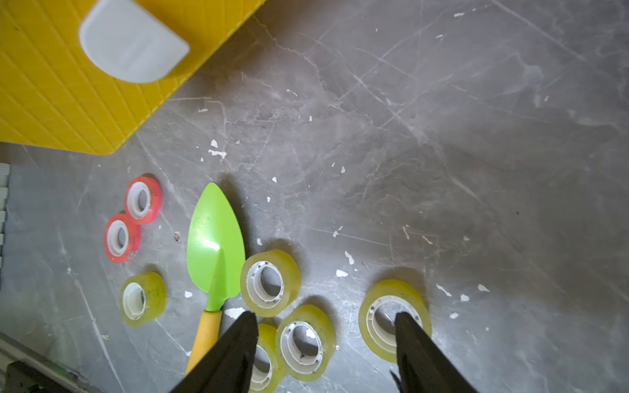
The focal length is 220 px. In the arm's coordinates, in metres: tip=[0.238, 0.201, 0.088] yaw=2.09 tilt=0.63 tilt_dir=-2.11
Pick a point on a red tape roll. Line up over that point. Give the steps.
Red tape roll: at (142, 184)
Spot straight below the gripper: (358, 274)
Error right in the picture ≈ -0.246 m
Error up in the picture ≈ 0.075 m
Picture right, in the arm's axes = (cos(yaw), sin(yaw)) = (cos(2.09), sin(2.09)) = (-0.496, 0.868)
Picture up, in the arm's axes = (-sin(yaw), cos(yaw)) = (-0.868, -0.496)
Move = error right × picture right + error up × picture up = -0.246 × (-0.496, 0.868) + 0.075 × (-0.868, -0.496) = (0.057, -0.251) m
Goal = tip + move = (0.238, 0.201) + (0.057, -0.251) = (0.295, -0.050) m
Distance to move = √(0.057² + (-0.251)²) = 0.257 m
Lined up already (within 0.02 m)? 0.257 ≥ 0.02, so no
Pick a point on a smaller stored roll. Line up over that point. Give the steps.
Smaller stored roll: at (142, 291)
Spot straight below the gripper: (358, 274)
Error right in the picture ≈ -0.224 m
Error up in the picture ≈ -0.031 m
Picture right, in the arm's axes = (cos(yaw), sin(yaw)) = (cos(2.09), sin(2.09)) = (-0.496, 0.868)
Picture up, in the arm's axes = (-sin(yaw), cos(yaw)) = (-0.868, -0.496)
Move = error right × picture right + error up × picture up = -0.224 × (-0.496, 0.868) + (-0.031) × (-0.868, -0.496) = (0.138, -0.179) m
Goal = tip + move = (0.238, 0.201) + (0.138, -0.179) = (0.376, 0.022) m
Distance to move = √(0.138² + (-0.179)²) = 0.226 m
Lined up already (within 0.02 m)? 0.226 ≥ 0.02, so no
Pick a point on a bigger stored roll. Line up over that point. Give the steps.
Bigger stored roll: at (391, 291)
Spot straight below the gripper: (358, 274)
Error right in the picture ≈ 0.025 m
Error up in the picture ≈ -0.005 m
Picture right, in the arm's axes = (cos(yaw), sin(yaw)) = (cos(2.09), sin(2.09)) = (-0.496, 0.868)
Picture up, in the arm's axes = (-sin(yaw), cos(yaw)) = (-0.868, -0.496)
Move = error right × picture right + error up × picture up = 0.025 × (-0.496, 0.868) + (-0.005) × (-0.868, -0.496) = (-0.008, 0.024) m
Goal = tip + move = (0.238, 0.201) + (-0.008, 0.024) = (0.230, 0.225) m
Distance to move = √((-0.008)² + 0.024²) = 0.025 m
Lined up already (within 0.02 m)? 0.025 ≥ 0.02, so no
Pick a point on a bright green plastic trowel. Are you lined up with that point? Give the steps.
Bright green plastic trowel: at (215, 236)
Spot straight below the gripper: (358, 274)
Error right in the picture ≈ -0.141 m
Error up in the picture ≈ 0.024 m
Picture right, in the arm's axes = (cos(yaw), sin(yaw)) = (cos(2.09), sin(2.09)) = (-0.496, 0.868)
Picture up, in the arm's axes = (-sin(yaw), cos(yaw)) = (-0.868, -0.496)
Move = error right × picture right + error up × picture up = -0.141 × (-0.496, 0.868) + 0.024 × (-0.868, -0.496) = (0.049, -0.134) m
Goal = tip + move = (0.238, 0.201) + (0.049, -0.134) = (0.287, 0.067) m
Distance to move = √(0.049² + (-0.134)²) = 0.143 m
Lined up (within 0.02 m)? 0.143 ≥ 0.02, so no
